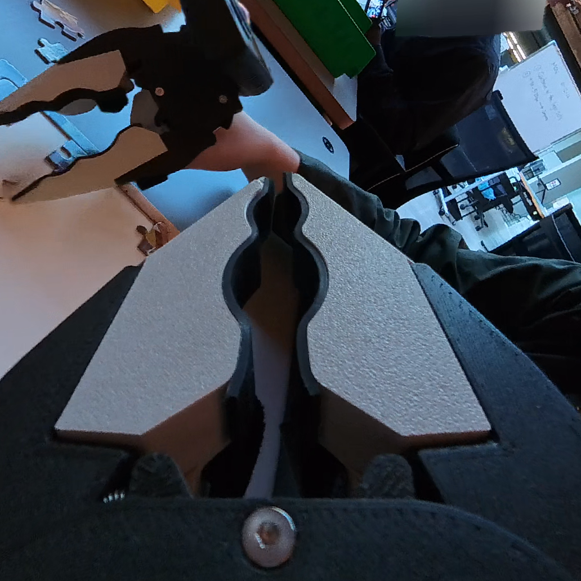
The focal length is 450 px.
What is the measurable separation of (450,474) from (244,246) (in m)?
0.059

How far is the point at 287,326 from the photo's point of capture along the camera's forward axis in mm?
479

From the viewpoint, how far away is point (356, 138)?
46.37 inches

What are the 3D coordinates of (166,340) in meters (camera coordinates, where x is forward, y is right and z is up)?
(0.081, -0.021, -0.008)

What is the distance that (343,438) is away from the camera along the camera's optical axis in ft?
0.243

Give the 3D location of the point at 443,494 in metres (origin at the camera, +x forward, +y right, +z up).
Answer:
(0.063, 0.019, -0.025)

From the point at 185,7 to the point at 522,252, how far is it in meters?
2.057

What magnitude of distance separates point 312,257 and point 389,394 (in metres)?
0.036

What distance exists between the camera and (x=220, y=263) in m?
0.096

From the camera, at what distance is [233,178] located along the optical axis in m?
0.507

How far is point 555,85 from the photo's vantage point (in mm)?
3498

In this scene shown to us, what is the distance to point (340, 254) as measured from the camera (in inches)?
3.89

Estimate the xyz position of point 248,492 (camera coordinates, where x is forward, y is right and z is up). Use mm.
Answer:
(362, -31, -144)

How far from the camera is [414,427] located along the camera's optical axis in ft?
0.227

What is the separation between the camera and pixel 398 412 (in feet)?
0.232
